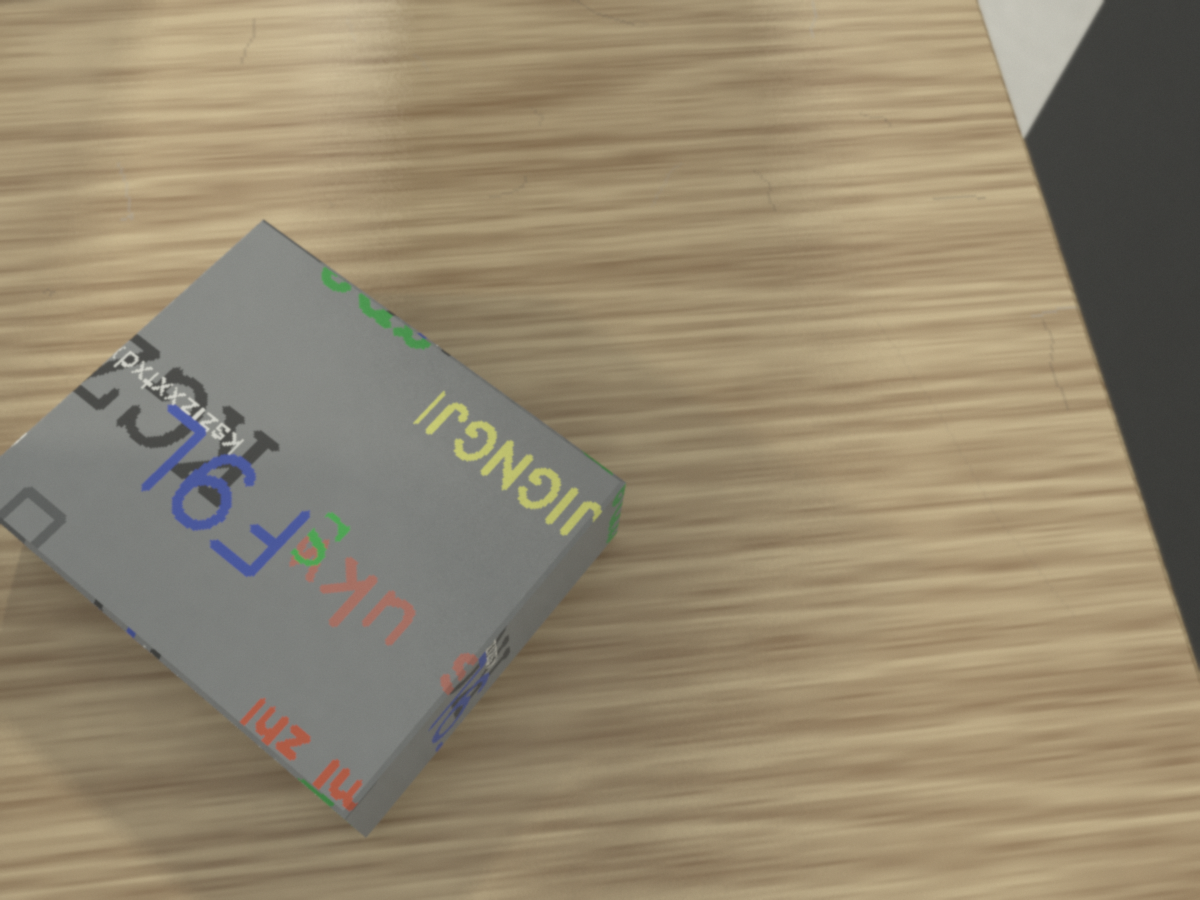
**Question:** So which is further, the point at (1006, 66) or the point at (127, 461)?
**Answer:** The point at (1006, 66)

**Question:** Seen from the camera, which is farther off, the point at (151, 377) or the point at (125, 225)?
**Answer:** The point at (125, 225)

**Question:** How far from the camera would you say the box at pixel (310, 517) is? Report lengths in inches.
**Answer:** 8.0 in

